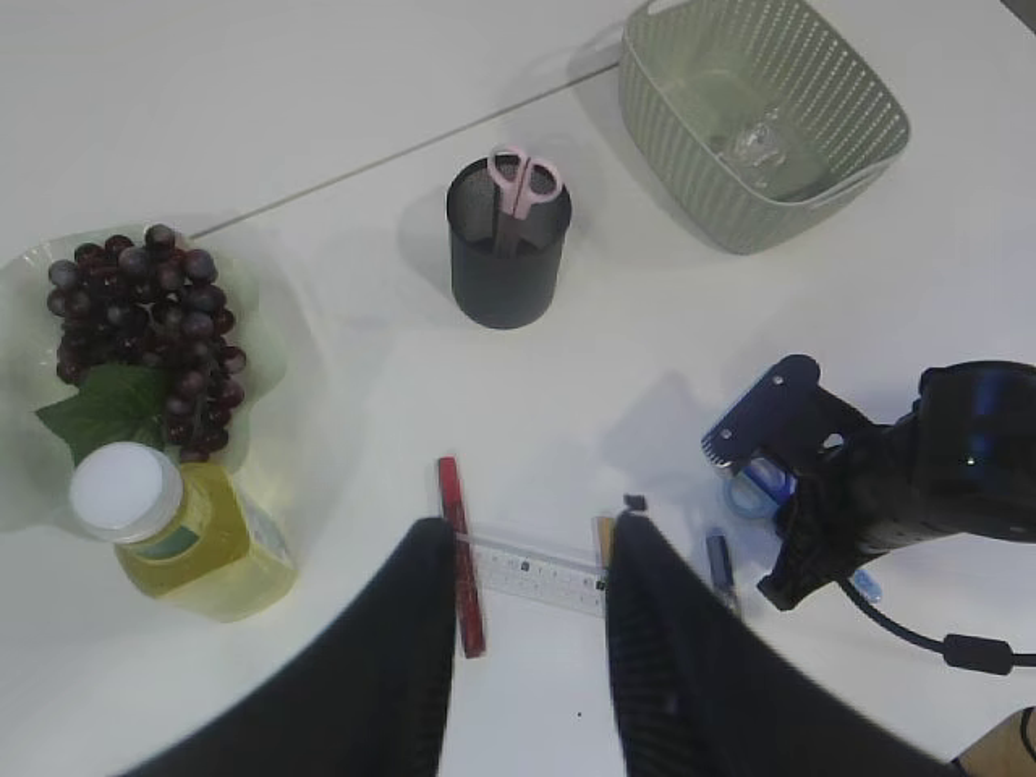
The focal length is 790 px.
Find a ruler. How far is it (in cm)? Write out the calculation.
Location: (526, 573)
Edges: (524, 596), (536, 551)
Size in pixels = sqrt((536 - 524)^2 + (596 - 551)^2) = 47 px
True size ≈ 3.0 cm
Distance from the camera = focal length * true size / size in pixels = 790 * 3.0 / 47 = 50.4 cm
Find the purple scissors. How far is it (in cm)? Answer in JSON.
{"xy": [520, 198], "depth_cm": 54.7}
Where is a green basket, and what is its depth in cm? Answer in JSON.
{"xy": [764, 122], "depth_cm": 65.2}
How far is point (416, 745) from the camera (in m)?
0.09
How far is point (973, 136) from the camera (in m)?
0.70
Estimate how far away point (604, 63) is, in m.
0.72
